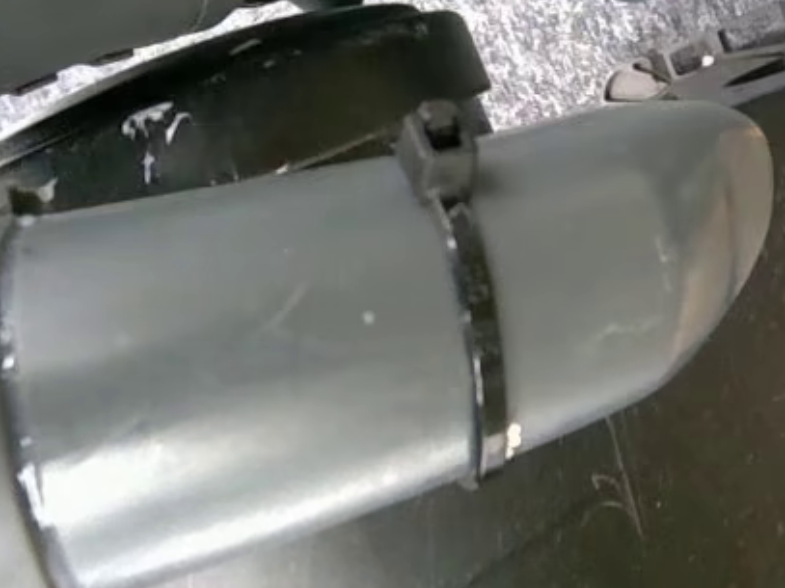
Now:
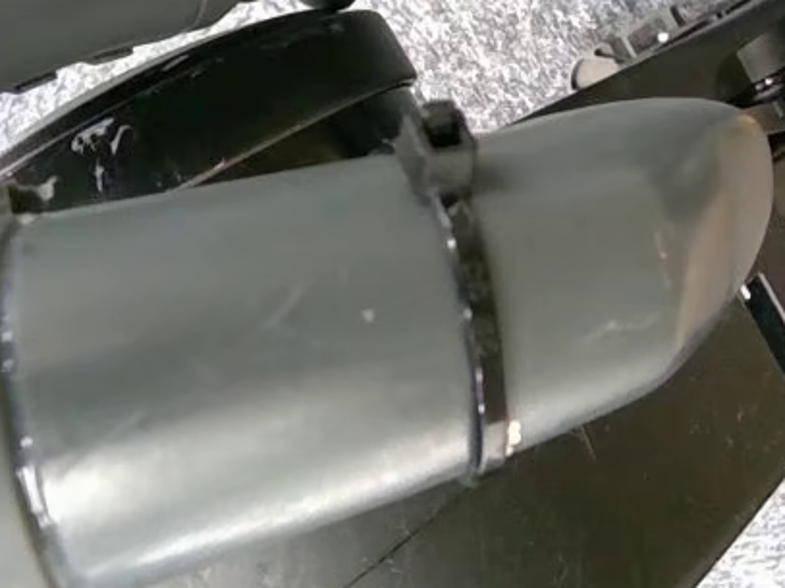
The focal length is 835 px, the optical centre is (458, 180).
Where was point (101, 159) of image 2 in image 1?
[152, 146]
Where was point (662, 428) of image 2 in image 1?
[713, 509]
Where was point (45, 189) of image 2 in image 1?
moved
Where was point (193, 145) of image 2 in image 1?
[257, 144]
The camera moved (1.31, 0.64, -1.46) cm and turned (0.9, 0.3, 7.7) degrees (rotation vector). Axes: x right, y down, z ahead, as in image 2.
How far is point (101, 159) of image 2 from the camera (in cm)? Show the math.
In image 1: (152, 146)
Lens distortion: small
With the camera's turn undone = (152, 146) rotated by (-0.9, -0.3, -7.7) degrees = (146, 201)
Parallax in x = 146 - 101 = 45 px
Pixels from centre = 146 - 458 = -312 px
Depth = (focal length * move right - pixels from centre * move ahead) / parallax = (835 * 1.31 - (-312) * (-1.46)) / 45 = (1093.85 - 455.52) / 45 = 638.33 / 45 = 14.2 cm
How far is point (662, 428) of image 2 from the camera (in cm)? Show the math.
In image 1: (713, 509)
Lens distortion: small
With the camera's turn undone = (713, 509) rotated by (-0.9, -0.3, -7.7) degrees = (753, 487)
Parallax in x = 753 - 662 = 91 px
Pixels from centre = 753 - 458 = 295 px
Depth = (focal length * move right - pixels from centre * move ahead) / parallax = (835 * 1.31 - 295 * (-1.46)) / 91 = (1093.85 - (-430.7)) / 91 = 1524.55 / 91 = 16.8 cm
